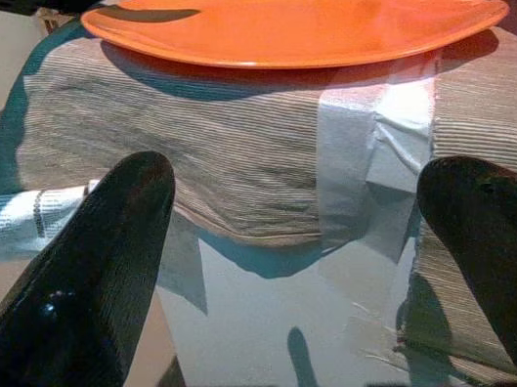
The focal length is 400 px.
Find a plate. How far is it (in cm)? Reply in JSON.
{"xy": [292, 12], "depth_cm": 27.6}
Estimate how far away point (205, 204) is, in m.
0.220
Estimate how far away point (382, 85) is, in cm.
17.3
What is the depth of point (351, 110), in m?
0.161
